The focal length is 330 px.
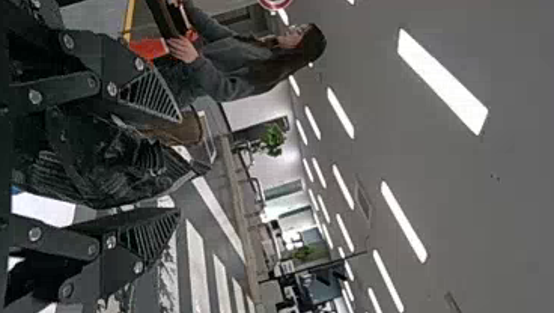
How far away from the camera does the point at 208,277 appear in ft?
12.48

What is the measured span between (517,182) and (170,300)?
2777 millimetres

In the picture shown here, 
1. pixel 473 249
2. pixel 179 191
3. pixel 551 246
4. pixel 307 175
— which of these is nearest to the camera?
pixel 551 246

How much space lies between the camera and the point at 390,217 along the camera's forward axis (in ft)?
17.10

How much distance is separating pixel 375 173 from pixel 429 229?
5.110 ft

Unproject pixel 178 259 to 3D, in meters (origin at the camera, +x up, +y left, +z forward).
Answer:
(-1.004, 0.956, 3.169)

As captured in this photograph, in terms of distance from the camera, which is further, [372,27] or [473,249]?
[372,27]

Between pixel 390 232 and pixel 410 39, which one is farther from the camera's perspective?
pixel 390 232

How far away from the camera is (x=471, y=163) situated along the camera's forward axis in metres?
2.66

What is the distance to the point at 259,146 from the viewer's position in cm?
911.2

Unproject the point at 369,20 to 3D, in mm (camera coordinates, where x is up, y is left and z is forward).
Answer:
(1642, -1117, 3934)

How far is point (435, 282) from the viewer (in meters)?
4.13

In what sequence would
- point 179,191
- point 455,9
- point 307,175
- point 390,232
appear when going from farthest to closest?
point 307,175, point 390,232, point 179,191, point 455,9

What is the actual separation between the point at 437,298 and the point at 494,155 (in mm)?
2734

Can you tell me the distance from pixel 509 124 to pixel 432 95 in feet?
3.00

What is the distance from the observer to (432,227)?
12.397 ft

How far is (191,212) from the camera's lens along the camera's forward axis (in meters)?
4.20

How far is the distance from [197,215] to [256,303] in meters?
3.07

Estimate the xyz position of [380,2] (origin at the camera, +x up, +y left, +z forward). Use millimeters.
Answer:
(1668, -1115, 3525)

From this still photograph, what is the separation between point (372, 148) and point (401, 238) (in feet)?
4.80

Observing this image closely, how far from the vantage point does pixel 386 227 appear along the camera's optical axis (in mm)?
5549

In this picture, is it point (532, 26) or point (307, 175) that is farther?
point (307, 175)

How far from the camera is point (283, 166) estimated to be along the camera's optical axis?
909.4cm
